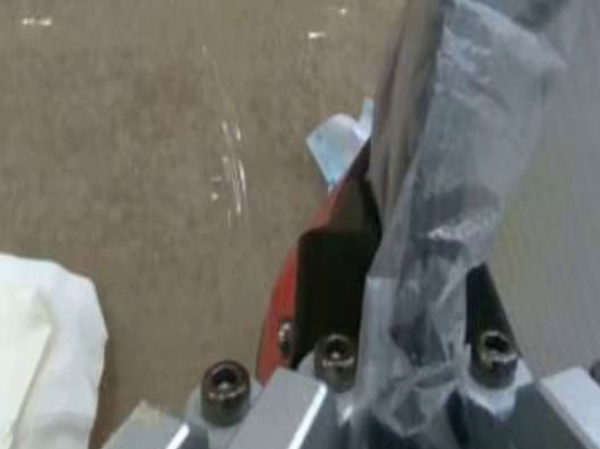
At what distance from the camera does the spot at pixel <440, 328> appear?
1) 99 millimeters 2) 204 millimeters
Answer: 1
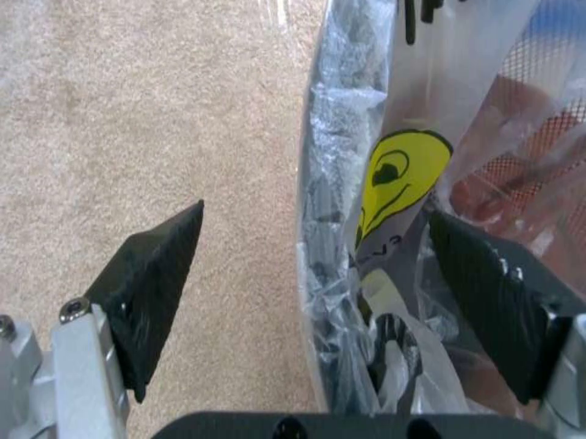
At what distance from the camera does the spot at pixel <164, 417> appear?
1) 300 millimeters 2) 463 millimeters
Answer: 1
